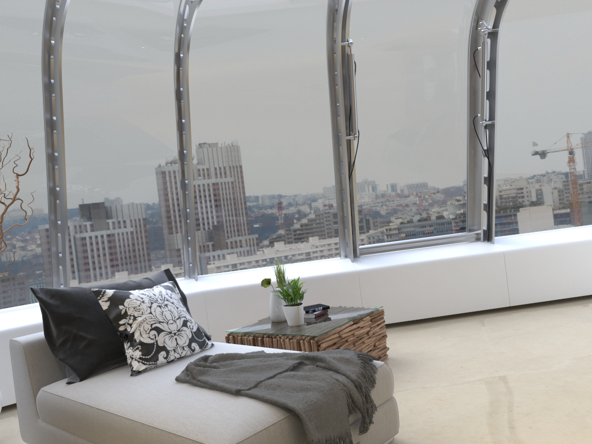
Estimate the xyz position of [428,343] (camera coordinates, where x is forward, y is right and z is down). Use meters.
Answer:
(4.47, 1.15, 1.06)

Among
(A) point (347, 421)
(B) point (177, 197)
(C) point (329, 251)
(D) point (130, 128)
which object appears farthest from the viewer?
(C) point (329, 251)

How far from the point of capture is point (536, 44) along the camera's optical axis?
5.28 meters

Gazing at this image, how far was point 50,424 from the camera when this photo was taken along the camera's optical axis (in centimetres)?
290

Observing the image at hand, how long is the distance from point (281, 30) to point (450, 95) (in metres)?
1.87

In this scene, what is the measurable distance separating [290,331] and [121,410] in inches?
58.3

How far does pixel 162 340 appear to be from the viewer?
303cm

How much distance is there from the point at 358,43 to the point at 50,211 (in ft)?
10.7

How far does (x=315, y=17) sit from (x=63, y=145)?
252cm

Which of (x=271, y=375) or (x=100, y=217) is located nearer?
(x=271, y=375)

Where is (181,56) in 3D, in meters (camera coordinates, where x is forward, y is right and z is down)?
(4.79, -1.07, -1.54)

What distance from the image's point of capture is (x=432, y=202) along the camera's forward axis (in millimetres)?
5621

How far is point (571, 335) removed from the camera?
4191 mm

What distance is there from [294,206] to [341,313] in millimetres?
1646

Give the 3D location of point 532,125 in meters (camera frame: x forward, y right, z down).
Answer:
(5.52, 2.54, -1.04)

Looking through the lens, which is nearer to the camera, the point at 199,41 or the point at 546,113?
the point at 199,41

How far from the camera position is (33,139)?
4.29 m

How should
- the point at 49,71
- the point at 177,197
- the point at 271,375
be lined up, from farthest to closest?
1. the point at 177,197
2. the point at 49,71
3. the point at 271,375

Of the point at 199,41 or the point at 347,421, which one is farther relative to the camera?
the point at 199,41

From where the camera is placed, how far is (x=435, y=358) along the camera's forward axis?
159 inches

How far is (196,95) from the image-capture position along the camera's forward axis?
502cm

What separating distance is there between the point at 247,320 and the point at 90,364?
2.21 metres

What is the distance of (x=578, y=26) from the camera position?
5.26 metres
